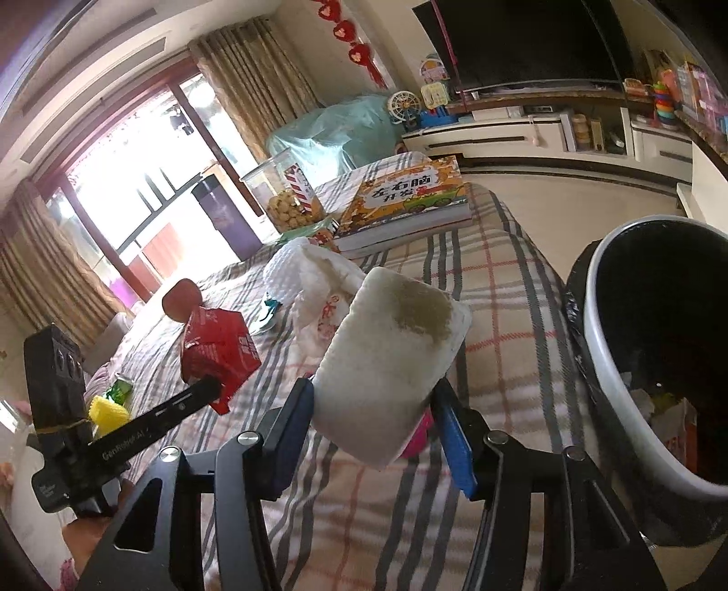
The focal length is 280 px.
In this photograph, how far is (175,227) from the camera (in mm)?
2716

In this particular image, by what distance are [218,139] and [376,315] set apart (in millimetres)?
2771

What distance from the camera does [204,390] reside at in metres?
0.168

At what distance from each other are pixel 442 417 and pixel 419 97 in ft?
7.296

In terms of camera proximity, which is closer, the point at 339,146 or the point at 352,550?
the point at 352,550

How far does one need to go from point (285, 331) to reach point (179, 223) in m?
3.504

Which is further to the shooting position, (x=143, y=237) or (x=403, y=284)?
(x=143, y=237)

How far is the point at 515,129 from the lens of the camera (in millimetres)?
1126

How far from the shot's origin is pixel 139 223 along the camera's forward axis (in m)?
2.387

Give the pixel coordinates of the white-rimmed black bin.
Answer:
(610, 363)

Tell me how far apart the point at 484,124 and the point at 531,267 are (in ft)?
5.200

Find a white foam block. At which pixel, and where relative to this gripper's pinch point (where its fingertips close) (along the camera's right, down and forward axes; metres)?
(391, 363), offset (0.008, -0.017, -0.023)

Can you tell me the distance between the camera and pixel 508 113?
1118 mm

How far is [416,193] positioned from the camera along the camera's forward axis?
12.47 inches

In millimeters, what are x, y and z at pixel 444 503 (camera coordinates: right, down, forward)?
(37, 93, 111)

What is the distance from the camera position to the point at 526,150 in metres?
1.177

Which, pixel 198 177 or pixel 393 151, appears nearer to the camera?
pixel 393 151

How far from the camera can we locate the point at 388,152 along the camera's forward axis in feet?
5.570

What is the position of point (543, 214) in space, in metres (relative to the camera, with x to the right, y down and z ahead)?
(0.755, -0.424, 0.983)
